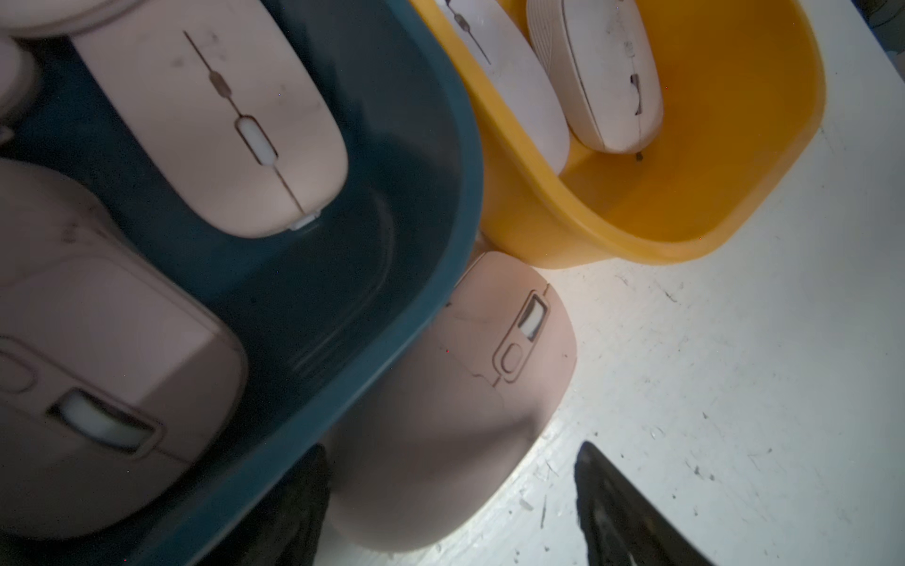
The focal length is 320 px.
> Toward which side of the frame must the yellow bin at <746, 57> be moved to get to the blue bin at <325, 295>? Choose left or right.
1. left
2. right
1
> For moving the blue bin at <325, 295> to the yellow bin at <746, 57>, state the direction in the image: up or down.
1. up
2. down
1
> Will the fingertips go beyond the yellow bin at <746, 57> if the gripper is pushed forward 50 mm?
1. Yes
2. No
2
